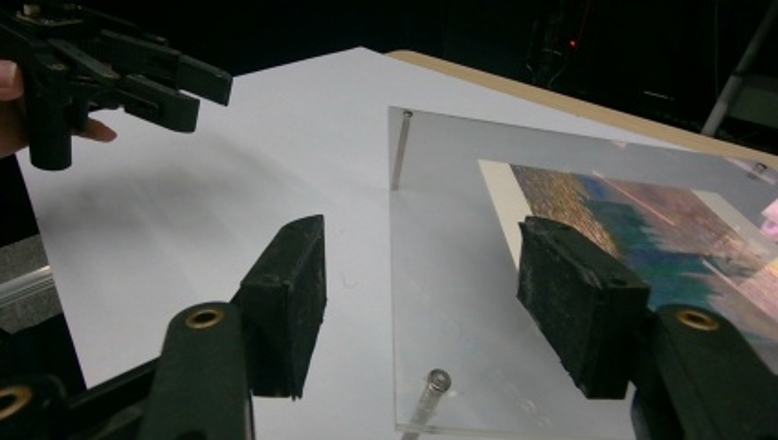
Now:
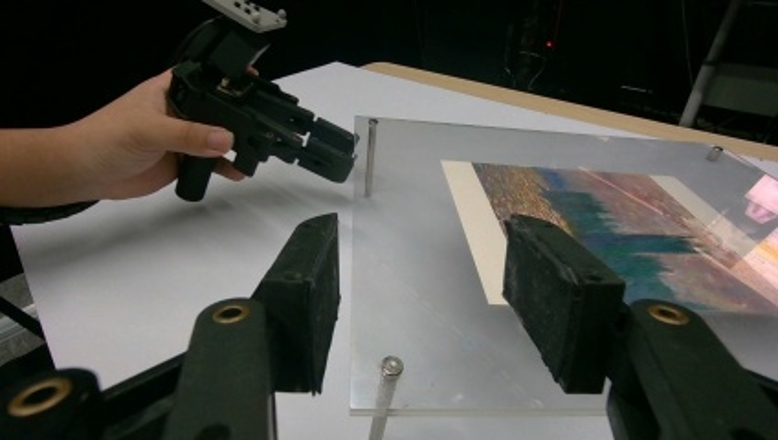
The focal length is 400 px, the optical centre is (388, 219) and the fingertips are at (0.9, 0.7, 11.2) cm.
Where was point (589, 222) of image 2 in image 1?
[633, 237]
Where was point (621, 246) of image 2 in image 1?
[666, 264]
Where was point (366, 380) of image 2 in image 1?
[409, 393]
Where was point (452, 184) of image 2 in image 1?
[490, 185]
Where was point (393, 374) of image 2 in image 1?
[440, 389]
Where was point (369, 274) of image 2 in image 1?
[406, 275]
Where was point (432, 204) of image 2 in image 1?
[467, 205]
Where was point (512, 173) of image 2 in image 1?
[552, 178]
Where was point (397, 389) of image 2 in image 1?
[438, 404]
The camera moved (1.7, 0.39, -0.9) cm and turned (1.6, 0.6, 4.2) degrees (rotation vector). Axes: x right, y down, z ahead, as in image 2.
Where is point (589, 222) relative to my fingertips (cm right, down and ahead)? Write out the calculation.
In image 1: (633, 237)
Lens distortion: small
With the camera's turn undone = (633, 237) rotated by (-1.6, -0.6, -4.2) degrees = (629, 230)
Parallax in x = 629 - 589 = 40 px
Pixels from centre = 629 - 388 = 241 px
Depth = (focal length * move right - pixels from centre * move ahead) / parallax = (400 * 1.7 - 241 * (-0.9)) / 40 = (680 - (-216.9)) / 40 = 896.9 / 40 = 22.4 cm
Right of the camera = (x - centre x) * depth / focal length = (589 - 388) * 22.4 / 400 = 11.3 cm
Down from the camera = (y - centre y) * depth / focal length = (222 - 219) * 22.4 / 400 = 0.2 cm
From the fingertips = (right, down, depth) - fingertips = (11.3, 0.2, 22.4) - (0.9, 0.7, 11.2) = (10.4, -0.5, 11.2) cm
Would the fingertips close on that exact spot? no
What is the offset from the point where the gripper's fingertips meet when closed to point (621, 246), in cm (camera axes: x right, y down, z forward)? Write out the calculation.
In image 1: (666, 264)
Lens distortion: small
With the camera's turn undone = (666, 264) rotated by (-1.6, -0.6, -4.2) degrees = (664, 255)
Parallax in x = 664 - 621 = 43 px
Pixels from centre = 664 - 388 = 276 px
Depth = (focal length * move right - pixels from centre * move ahead) / parallax = (400 * 1.7 - 276 * (-0.9)) / 43 = (680 - (-248.4)) / 43 = 928.4 / 43 = 21.6 cm
Right of the camera = (x - centre x) * depth / focal length = (621 - 388) * 21.6 / 400 = 12.6 cm
Down from the camera = (y - centre y) * depth / focal length = (246 - 219) * 21.6 / 400 = 1.5 cm
From the fingertips = (right, down, depth) - fingertips = (12.6, 1.5, 21.6) - (0.9, 0.7, 11.2) = (11.7, 0.8, 10.4) cm
Would the fingertips close on that exact spot? no
